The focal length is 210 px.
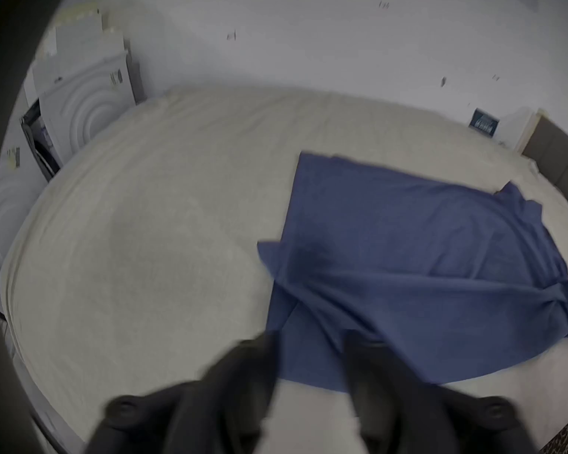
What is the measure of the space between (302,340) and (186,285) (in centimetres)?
13.6

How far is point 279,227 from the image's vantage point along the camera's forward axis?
0.851ft

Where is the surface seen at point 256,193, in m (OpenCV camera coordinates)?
(-0.039, -0.048, 0.300)

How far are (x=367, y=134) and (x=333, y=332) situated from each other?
44.2 centimetres

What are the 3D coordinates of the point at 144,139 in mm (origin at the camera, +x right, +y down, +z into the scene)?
(-384, -240, 468)

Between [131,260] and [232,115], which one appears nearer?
[131,260]

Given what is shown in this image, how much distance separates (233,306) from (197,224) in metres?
0.124

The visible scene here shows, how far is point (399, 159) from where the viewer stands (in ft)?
1.226

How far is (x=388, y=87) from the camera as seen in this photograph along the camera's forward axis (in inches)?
29.06

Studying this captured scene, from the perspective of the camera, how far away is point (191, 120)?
523mm

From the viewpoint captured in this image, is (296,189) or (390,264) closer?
(390,264)

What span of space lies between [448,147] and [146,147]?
80.2cm

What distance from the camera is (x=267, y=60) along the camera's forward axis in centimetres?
77.8

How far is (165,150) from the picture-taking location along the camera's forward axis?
0.408 m

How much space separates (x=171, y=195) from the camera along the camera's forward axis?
0.307 m

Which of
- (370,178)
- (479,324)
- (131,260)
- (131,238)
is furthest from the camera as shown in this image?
(370,178)

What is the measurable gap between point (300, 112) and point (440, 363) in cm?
60.9

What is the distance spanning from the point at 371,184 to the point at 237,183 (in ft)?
0.697

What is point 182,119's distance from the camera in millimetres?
536

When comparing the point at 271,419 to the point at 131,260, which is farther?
the point at 131,260

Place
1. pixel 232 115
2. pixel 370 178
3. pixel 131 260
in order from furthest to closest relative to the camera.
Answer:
pixel 232 115, pixel 370 178, pixel 131 260

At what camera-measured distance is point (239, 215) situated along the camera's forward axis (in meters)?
0.274

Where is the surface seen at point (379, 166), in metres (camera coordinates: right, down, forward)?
(0.173, -0.115, 0.351)
